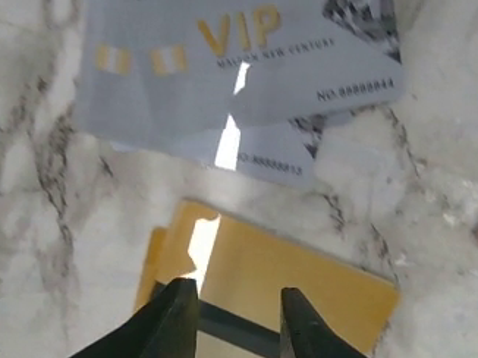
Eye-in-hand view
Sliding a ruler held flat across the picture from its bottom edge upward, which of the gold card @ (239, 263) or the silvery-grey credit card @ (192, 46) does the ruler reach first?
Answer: The gold card
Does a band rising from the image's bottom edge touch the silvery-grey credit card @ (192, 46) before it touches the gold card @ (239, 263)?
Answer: No
